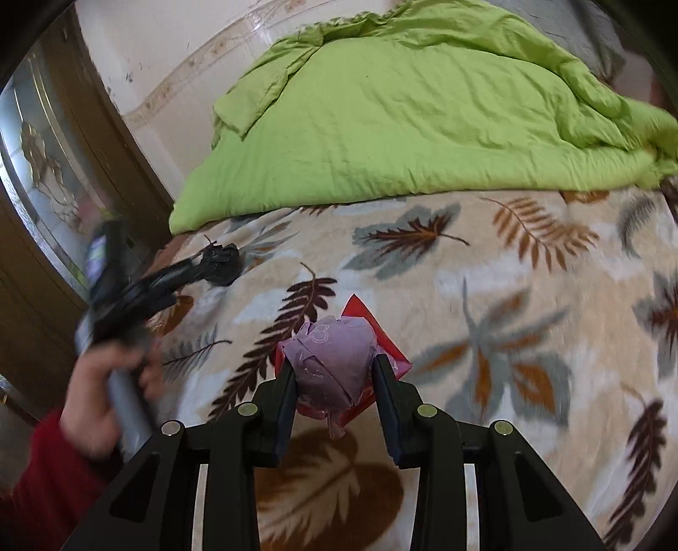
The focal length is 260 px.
how much behind pixel 318,342 is pixel 351,286
(Unit: millimeters) Return JSON.

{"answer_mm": 173}

how much behind pixel 357,466 is pixel 462,157
(Unit: millimeters) Return JSON.

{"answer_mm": 171}

how much behind pixel 189,425 is pixel 340,71
(Unit: millimeters) Return JSON.

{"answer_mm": 162}

What distance separates pixel 370,276 from the camera, in millimeters? Return JSON.

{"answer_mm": 287}

